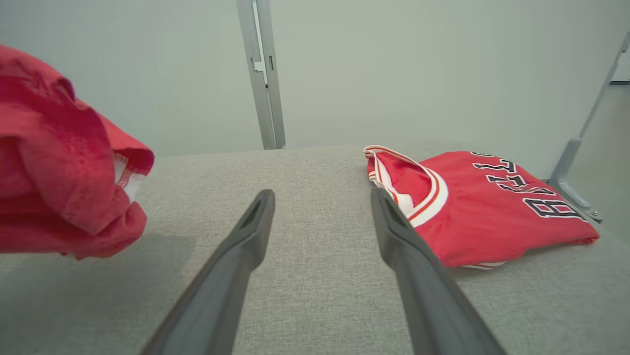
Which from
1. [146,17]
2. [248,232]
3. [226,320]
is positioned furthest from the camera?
[146,17]

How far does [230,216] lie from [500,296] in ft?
0.902

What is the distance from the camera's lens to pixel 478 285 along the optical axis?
20.6 centimetres

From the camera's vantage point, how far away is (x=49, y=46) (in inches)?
21.15

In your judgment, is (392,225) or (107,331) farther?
(107,331)

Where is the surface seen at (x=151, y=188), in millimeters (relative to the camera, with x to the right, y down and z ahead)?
(-232, 16, 343)

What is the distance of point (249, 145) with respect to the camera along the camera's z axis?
71.4 cm

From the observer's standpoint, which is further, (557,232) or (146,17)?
(146,17)

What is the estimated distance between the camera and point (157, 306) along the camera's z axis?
7.69 inches

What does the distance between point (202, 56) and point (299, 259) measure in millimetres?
567

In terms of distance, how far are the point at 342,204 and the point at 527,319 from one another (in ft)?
0.629

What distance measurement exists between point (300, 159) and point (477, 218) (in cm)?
25.0

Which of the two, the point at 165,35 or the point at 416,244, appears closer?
the point at 416,244

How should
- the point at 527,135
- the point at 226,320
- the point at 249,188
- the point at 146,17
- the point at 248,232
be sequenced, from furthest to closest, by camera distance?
the point at 527,135 → the point at 146,17 → the point at 249,188 → the point at 248,232 → the point at 226,320

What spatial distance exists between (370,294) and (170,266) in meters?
0.189

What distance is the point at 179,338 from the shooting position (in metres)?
0.053

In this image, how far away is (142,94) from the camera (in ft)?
2.017

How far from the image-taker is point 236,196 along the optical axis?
1.024 feet

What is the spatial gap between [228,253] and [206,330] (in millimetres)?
23

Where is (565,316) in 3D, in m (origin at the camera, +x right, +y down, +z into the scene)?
(0.205, 0.113, 0.182)

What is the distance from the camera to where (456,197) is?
0.252m

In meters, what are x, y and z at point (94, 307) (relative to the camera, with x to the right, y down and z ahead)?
(-0.193, 0.115, 0.204)

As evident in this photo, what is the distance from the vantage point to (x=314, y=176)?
1.132 feet
